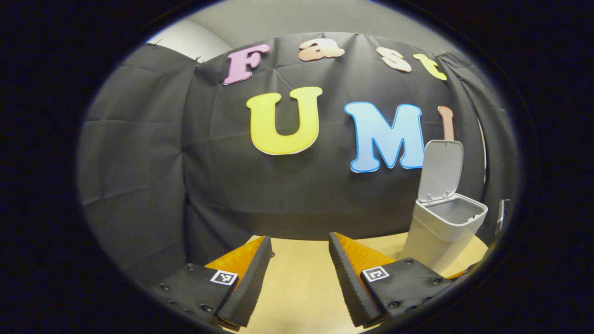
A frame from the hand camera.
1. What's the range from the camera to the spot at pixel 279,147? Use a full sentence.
The range from the camera to the spot at pixel 279,147 is 63 centimeters.
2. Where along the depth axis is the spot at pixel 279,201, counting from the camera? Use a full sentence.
In this image, the depth of the spot at pixel 279,201 is roughly 65 centimeters.
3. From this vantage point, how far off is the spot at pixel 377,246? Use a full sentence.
The spot at pixel 377,246 appears at a camera distance of 52 centimeters.
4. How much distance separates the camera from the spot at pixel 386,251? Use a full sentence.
The camera sees the spot at pixel 386,251 at a depth of 46 centimeters.
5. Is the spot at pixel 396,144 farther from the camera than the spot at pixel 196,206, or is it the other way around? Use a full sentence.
Of the spot at pixel 396,144 and the spot at pixel 196,206, the more remote from the camera is the spot at pixel 196,206.
